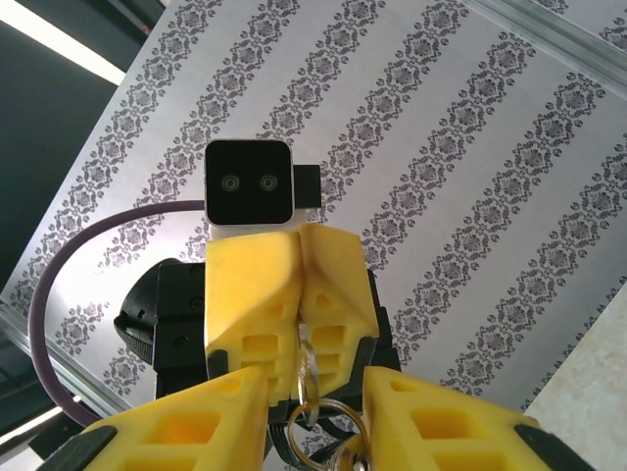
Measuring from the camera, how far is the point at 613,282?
2.125ft

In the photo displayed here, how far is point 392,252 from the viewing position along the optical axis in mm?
703

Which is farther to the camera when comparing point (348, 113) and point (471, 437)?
point (348, 113)

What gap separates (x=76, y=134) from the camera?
2.639 meters

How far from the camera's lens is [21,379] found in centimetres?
316.8

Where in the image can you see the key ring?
[323, 430]

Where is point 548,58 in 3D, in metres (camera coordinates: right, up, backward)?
(0.407, 0.314, -0.661)

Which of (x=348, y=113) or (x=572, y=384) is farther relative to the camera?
(x=348, y=113)

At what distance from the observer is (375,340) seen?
11.3cm

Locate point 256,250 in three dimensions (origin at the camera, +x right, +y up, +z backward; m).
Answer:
(-0.015, -0.003, -0.104)

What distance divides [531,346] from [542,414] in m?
0.137

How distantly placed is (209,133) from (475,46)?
0.514 metres

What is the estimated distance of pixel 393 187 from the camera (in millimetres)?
702

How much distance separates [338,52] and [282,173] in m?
0.613

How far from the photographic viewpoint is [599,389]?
0.494 m

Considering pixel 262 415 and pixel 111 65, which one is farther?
pixel 111 65

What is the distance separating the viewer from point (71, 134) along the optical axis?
2.605 meters

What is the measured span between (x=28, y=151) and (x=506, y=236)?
2837mm
